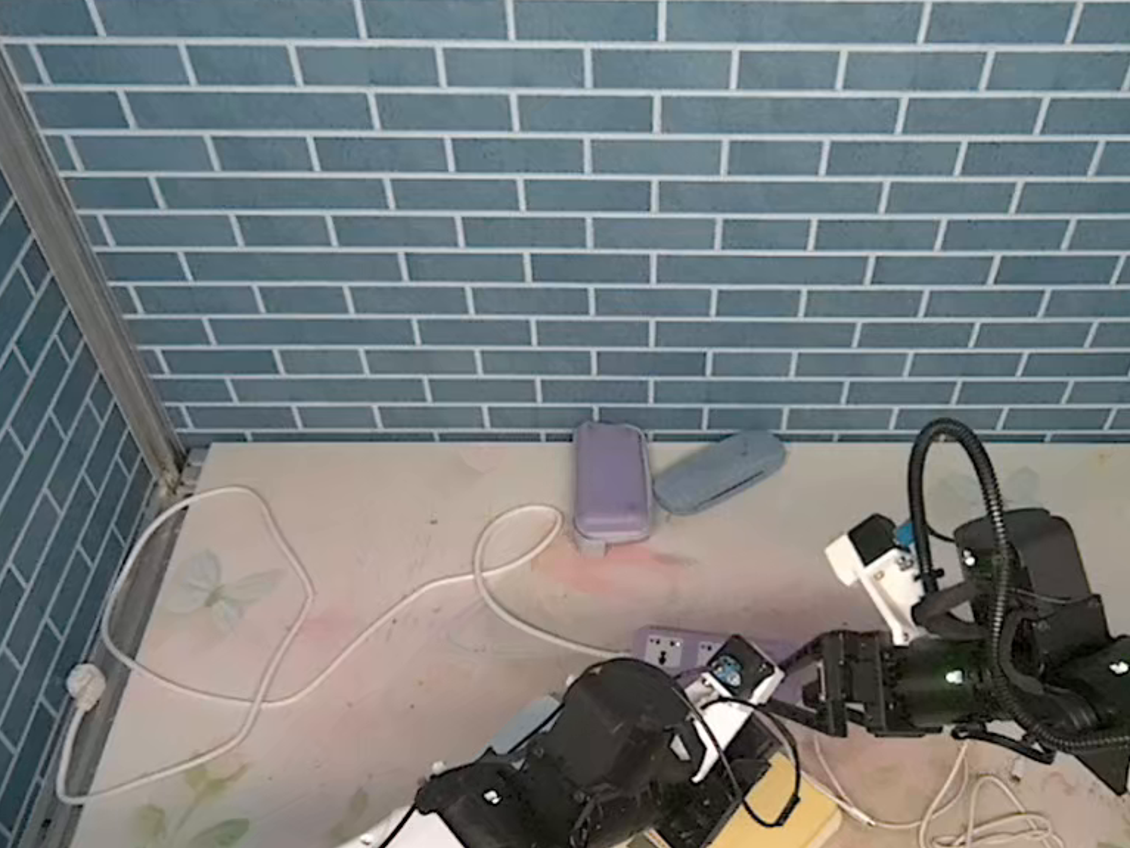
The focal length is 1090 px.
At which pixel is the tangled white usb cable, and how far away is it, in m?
(1002, 847), 0.931 m
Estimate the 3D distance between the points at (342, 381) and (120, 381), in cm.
23.3
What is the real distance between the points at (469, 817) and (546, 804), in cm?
5.2
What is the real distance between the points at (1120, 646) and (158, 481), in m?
1.071
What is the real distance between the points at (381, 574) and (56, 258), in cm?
42.8
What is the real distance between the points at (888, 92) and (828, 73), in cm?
5.7
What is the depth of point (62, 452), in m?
1.065
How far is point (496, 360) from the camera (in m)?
1.172
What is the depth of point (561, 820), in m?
0.610
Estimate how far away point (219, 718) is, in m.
1.030
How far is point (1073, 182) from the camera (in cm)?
101.0
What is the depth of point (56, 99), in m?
0.942
